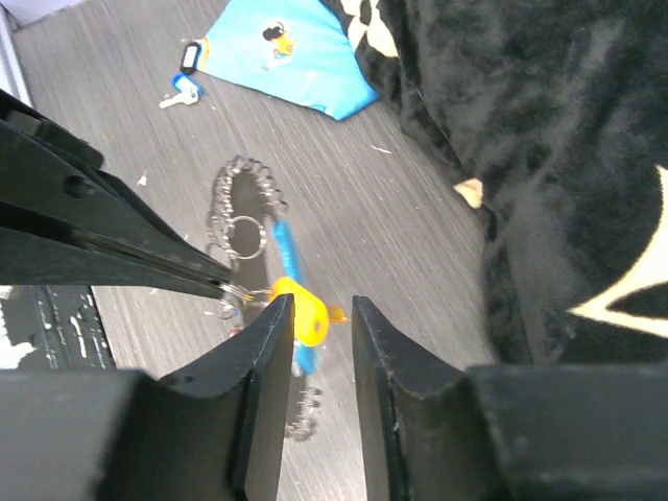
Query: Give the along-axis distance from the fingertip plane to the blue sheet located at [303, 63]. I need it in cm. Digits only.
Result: 43.1
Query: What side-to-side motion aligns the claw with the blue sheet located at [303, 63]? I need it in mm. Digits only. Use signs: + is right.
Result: -30
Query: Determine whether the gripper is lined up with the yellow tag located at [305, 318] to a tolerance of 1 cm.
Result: no
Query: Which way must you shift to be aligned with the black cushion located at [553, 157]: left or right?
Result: right
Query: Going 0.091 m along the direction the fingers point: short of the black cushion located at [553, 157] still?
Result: yes
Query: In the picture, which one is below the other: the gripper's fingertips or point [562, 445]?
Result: point [562, 445]
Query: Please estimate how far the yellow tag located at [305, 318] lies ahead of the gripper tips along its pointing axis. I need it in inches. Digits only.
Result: 0.3
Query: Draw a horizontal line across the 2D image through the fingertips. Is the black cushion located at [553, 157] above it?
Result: yes
